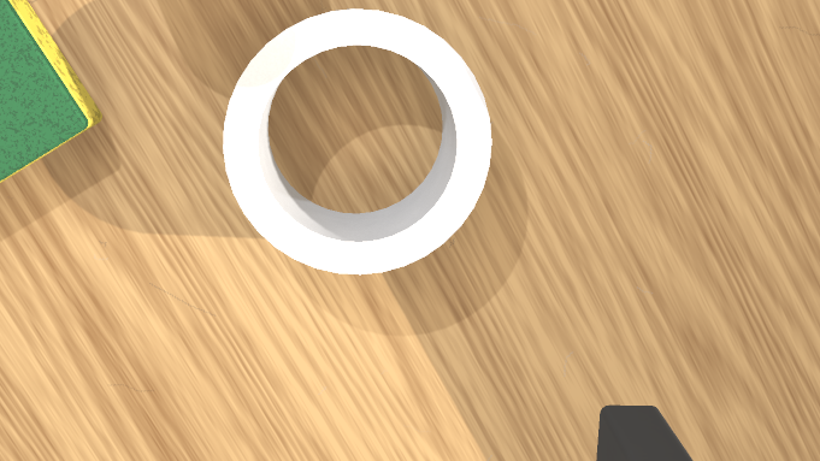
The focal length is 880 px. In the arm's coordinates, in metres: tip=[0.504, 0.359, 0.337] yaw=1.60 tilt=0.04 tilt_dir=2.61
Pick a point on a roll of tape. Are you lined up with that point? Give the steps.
Roll of tape: pixel (371, 230)
Where the gripper would land: (321, 149)
Gap right in the picture: about 0.021 m
Gap up in the picture: about -0.028 m
Picture right, in the arm's axes = (cos(yaw), sin(yaw)) = (cos(1.60), sin(1.60)) = (-0.029, 1.000)
Picture up, in the arm's axes = (-sin(yaw), cos(yaw)) = (-1.000, -0.029)
Move = gap right * picture right + gap up * picture up = 0.021 * (-0.029, 1.000) + (-0.028) * (-1.000, -0.029) = (0.027, 0.022) m
Goal = tip + move = (0.504, 0.359) + (0.027, 0.022) = (0.531, 0.381) m
Distance to move = sqrt(0.027^2 + 0.022^2) = 0.035 m
Lined up (within 0.02 m)? 0.035 >= 0.02, so no
